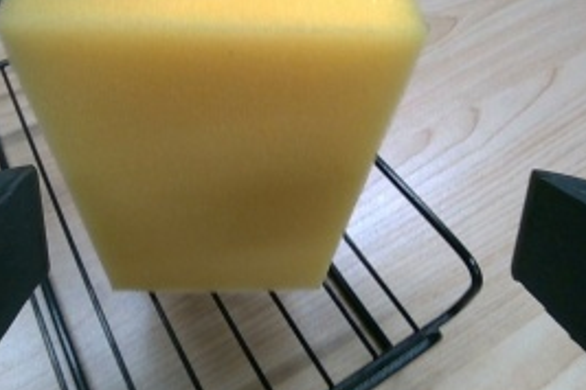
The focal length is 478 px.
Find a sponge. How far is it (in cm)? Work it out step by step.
Location: (209, 99)
Opposite edges: (32, 105), (396, 105)
Apparent size = 396 - 32 = 364 px
True size: about 6.7 cm
Depth = focal length * true size / apparent size = 478 * 6.7 / 364 = 8.8 cm
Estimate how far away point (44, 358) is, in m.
0.180
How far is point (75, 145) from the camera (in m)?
0.094
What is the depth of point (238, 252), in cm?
13.4
